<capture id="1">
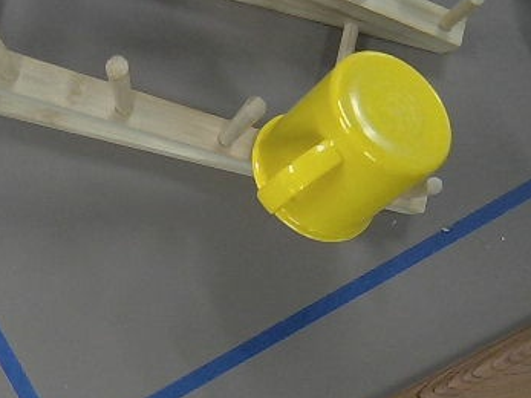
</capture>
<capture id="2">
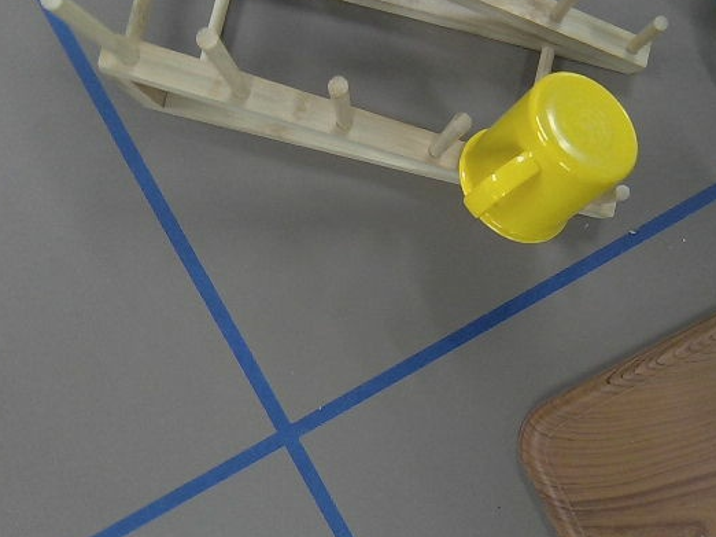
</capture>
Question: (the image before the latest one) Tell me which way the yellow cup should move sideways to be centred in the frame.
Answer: Left.

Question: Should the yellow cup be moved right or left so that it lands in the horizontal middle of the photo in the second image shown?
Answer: Left.

